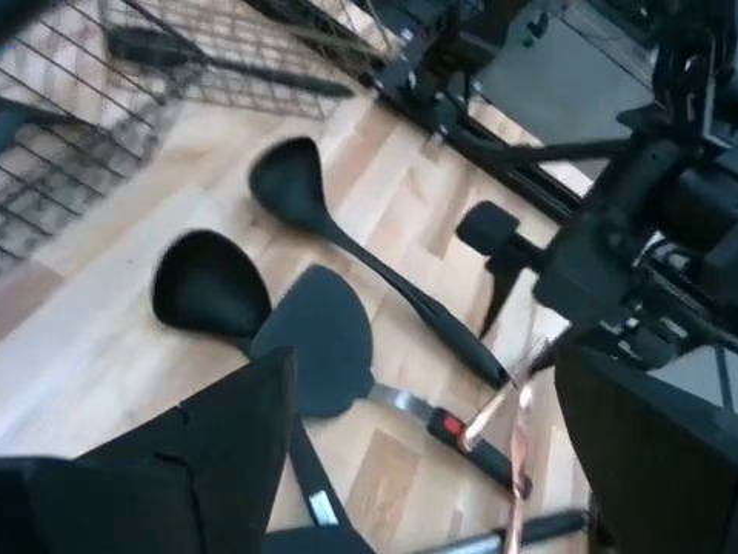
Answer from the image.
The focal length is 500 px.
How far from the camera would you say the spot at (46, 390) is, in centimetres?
33.3cm
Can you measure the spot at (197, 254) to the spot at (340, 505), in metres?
0.206m
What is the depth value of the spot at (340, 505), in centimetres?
34.7cm
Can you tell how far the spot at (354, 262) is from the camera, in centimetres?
51.5cm
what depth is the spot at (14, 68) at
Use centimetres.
45.7cm
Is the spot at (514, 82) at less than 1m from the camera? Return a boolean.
False
